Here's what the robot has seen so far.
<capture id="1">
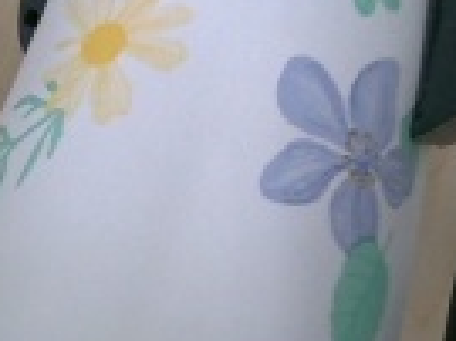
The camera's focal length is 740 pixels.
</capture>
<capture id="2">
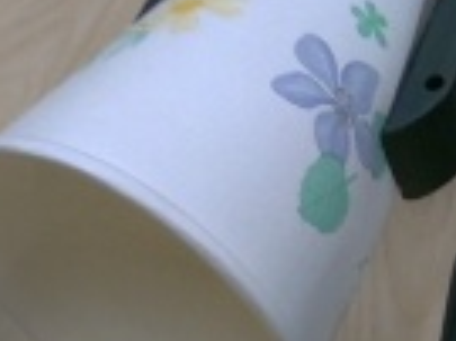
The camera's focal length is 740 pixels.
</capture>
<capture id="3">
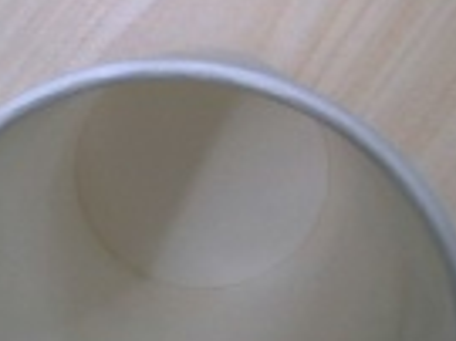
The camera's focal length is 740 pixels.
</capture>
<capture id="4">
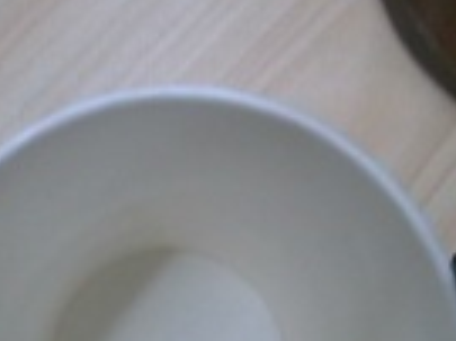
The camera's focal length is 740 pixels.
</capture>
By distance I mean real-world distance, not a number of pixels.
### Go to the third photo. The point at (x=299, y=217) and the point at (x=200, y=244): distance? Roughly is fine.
around 2 cm

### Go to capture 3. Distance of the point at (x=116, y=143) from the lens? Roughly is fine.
around 14 cm

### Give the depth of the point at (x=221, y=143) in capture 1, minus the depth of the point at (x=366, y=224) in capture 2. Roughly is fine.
-4 cm

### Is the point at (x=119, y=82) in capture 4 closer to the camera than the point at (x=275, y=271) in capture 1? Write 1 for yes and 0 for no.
0

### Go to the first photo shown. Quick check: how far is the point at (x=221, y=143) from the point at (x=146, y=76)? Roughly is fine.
around 1 cm

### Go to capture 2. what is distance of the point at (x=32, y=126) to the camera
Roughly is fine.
around 10 cm

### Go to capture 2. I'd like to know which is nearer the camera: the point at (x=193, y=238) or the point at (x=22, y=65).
the point at (x=193, y=238)

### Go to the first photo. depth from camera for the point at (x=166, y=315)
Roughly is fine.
around 7 cm

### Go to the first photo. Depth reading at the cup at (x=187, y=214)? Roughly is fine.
around 7 cm

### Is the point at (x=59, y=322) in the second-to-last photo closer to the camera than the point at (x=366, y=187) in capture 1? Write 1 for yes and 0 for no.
0

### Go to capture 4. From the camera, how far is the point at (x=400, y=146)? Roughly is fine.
around 19 cm

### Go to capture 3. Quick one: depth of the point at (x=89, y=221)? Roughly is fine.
around 14 cm

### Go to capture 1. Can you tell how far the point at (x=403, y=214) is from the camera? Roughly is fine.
around 9 cm

